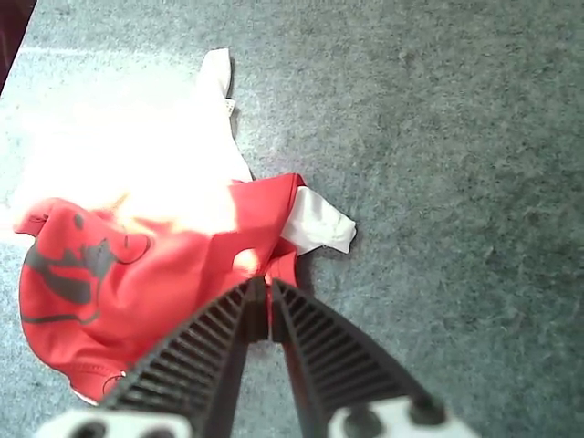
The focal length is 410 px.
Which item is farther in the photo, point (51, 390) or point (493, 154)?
point (51, 390)

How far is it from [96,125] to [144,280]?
0.20 m

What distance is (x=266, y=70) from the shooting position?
341 millimetres

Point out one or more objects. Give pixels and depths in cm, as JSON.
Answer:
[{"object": "crumpled red shirt", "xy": [138, 273], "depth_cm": 24.6}, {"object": "white shirt", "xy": [138, 138], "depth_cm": 35.9}]

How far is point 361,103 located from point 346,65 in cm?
3.7

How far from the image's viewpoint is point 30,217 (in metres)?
0.30

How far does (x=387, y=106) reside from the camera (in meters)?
0.30

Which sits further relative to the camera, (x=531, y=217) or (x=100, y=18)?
(x=100, y=18)

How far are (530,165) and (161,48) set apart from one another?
0.32m

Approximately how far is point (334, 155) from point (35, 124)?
0.30m

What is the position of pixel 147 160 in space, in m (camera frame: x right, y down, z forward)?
(-0.121, -0.050, 0.350)

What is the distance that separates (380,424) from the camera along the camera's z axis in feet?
0.24

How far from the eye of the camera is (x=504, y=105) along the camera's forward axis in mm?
281

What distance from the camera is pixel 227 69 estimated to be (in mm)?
350

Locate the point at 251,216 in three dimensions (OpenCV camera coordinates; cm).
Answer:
(-2.4, -0.2, 25.8)

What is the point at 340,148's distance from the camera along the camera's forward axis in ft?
1.00

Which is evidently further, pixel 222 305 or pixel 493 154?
pixel 493 154

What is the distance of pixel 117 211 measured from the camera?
0.880ft
